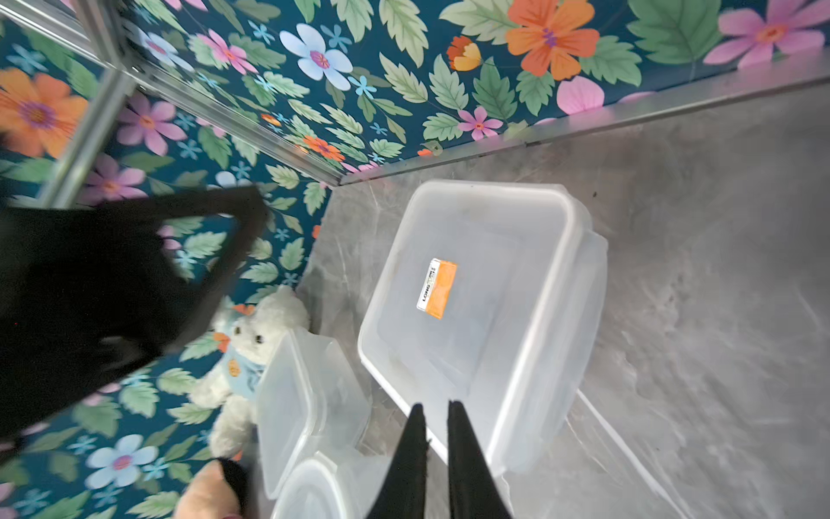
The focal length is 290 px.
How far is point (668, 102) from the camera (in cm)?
22.8
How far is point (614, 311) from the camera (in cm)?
20.8
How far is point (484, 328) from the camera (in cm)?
18.8
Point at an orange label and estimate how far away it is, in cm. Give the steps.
Pixel: (437, 288)
Opposite edges: (428, 313), (445, 261)
Size in pixels = sqrt((445 - 428)^2 + (313 - 261)^2) = 55 px
Real size ≈ 4.1 cm
Depth = focal length * real size / size in pixels = 290 * 4.1 / 55 = 21.6 cm
